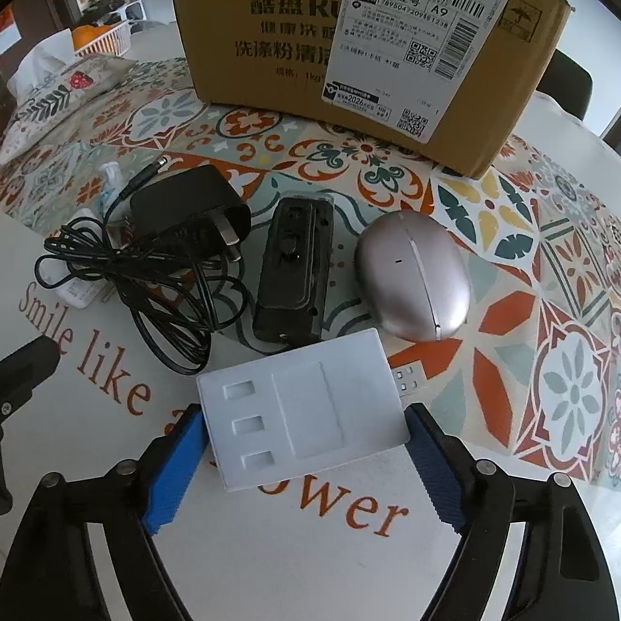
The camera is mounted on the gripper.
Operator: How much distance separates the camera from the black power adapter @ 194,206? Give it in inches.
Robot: approx. 4.6 in
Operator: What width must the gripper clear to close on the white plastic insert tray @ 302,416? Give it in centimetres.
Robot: approx. 4.7 cm
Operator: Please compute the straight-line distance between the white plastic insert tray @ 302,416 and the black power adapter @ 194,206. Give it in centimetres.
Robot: approx. 10.1 cm
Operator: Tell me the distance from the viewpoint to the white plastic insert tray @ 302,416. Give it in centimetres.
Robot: approx. 10.6 cm
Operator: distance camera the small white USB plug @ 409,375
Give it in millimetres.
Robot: approx. 126 mm
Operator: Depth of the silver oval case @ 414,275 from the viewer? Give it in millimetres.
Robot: approx. 109 mm
